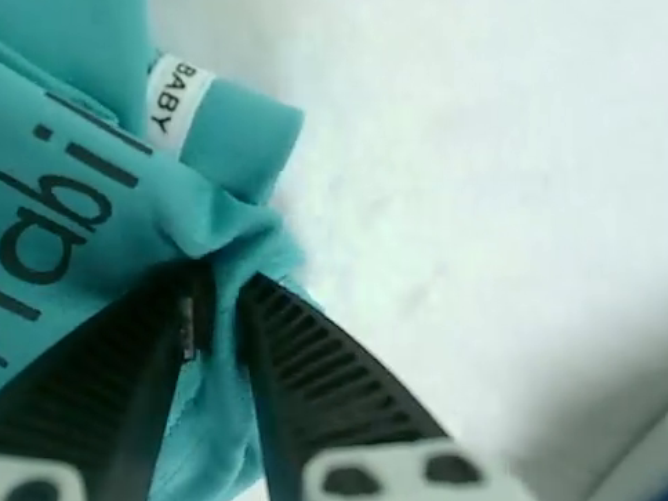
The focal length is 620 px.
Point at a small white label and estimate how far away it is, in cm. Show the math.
Position in the image: (180, 83)
Edge pixels: (151, 142), (188, 63)
Span in pixels = sqrt((188 - 151)^2 + (142 - 63)^2) = 87 px
True span ≈ 1.6 cm
Distance from the camera = focal length * true span / span in pixels = 620 * 1.6 / 87 = 11.4 cm
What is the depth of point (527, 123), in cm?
12.4
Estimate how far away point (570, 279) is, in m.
0.14
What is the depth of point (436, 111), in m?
0.12
